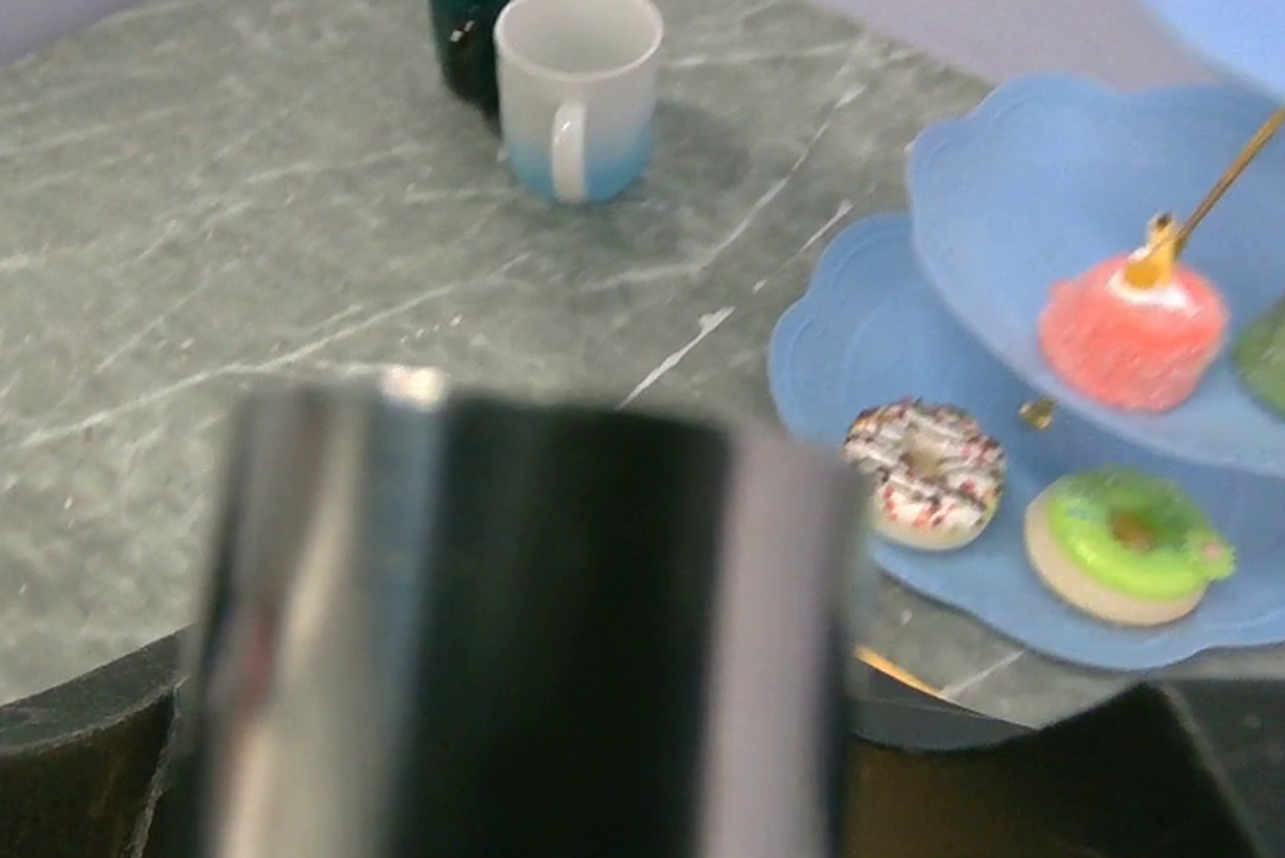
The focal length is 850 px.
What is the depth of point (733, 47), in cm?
57.5
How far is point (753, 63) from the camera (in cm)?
56.6
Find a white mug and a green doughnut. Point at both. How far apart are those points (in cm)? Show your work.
White mug: pixel (578, 47), depth ~ 48.5 cm
Green doughnut: pixel (1111, 500), depth ~ 34.8 cm
Offset across the image ~ 33.4 cm
Depth offset = 48.5 - 34.8 = 13.7 cm
Total distance = sqrt(offset across the image**2 + depth offset**2) = sqrt(33.4**2 + 13.7**2) = 36.1 cm
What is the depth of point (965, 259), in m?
0.318
